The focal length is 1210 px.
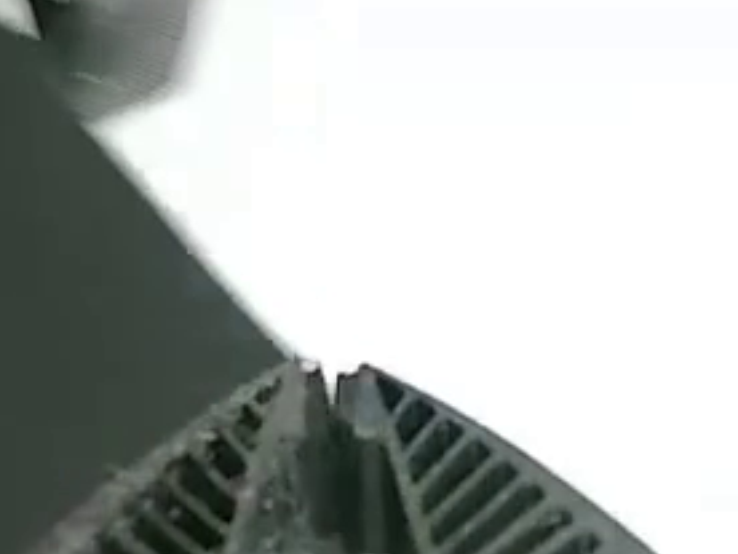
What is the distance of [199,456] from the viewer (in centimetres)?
11.4

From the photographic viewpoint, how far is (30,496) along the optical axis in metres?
0.439

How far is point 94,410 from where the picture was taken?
48.2 centimetres

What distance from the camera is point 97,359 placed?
493 millimetres

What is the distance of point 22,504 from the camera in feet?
1.421

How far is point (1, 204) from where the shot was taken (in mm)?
470

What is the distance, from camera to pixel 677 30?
2.166ft

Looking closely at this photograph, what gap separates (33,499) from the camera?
438mm
